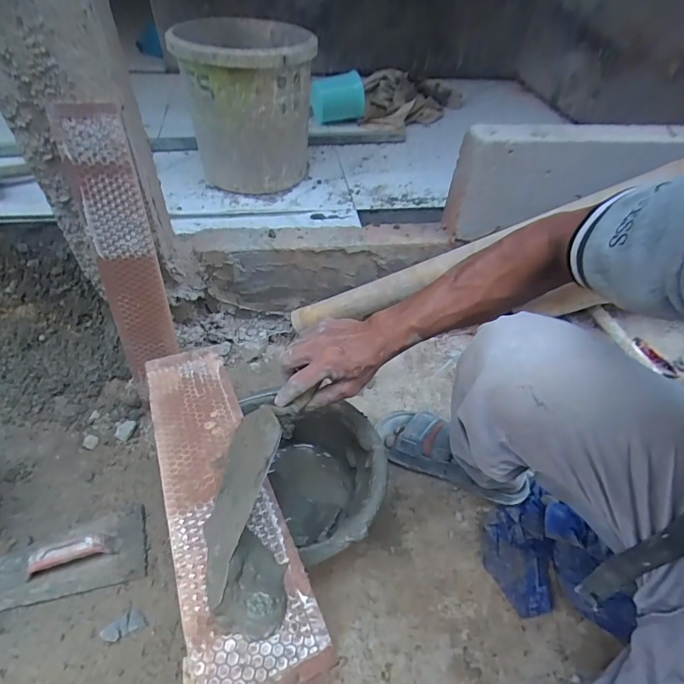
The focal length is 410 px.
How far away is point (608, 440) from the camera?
0.318 meters

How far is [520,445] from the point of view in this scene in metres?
0.352

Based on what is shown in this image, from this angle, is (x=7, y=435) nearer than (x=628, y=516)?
No

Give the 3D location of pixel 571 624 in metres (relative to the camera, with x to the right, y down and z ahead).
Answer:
(0.332, 0.410, 0.594)

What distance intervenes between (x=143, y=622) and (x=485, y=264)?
2.111 feet

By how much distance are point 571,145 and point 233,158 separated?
678mm

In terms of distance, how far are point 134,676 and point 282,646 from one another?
319mm

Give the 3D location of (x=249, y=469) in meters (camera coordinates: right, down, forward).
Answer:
(-0.093, 0.127, 0.410)

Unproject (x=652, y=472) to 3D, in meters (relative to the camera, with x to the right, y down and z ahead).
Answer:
(0.247, 0.103, 0.326)

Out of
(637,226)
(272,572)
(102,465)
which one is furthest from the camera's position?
(102,465)

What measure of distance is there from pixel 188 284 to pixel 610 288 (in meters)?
0.695

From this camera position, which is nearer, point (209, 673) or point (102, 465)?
point (209, 673)

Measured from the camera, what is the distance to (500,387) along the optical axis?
0.322 m

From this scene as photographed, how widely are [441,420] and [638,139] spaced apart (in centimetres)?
65.7

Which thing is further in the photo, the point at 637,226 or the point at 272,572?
the point at 272,572

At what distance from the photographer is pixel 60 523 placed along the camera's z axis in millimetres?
634

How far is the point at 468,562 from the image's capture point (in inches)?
25.15

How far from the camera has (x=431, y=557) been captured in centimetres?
64.0

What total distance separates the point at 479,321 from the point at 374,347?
0.424 ft

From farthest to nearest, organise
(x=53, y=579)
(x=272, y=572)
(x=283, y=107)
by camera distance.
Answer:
(x=283, y=107) → (x=53, y=579) → (x=272, y=572)

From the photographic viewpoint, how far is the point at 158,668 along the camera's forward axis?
53.1 cm

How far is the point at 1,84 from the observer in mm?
497

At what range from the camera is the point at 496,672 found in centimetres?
54.8
